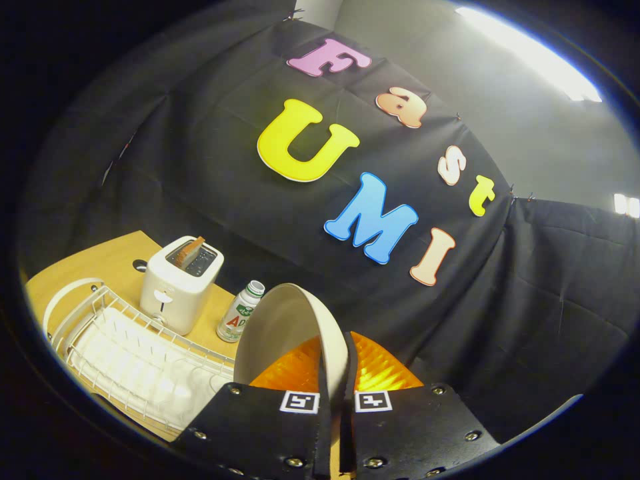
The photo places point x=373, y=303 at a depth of 869 mm.
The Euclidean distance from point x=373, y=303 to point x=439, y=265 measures 382 mm.
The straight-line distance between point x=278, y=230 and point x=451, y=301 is 954 mm.
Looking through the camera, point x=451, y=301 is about 959 mm away.
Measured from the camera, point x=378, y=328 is 894 mm away.
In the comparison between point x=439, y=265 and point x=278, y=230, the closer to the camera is point x=278, y=230.
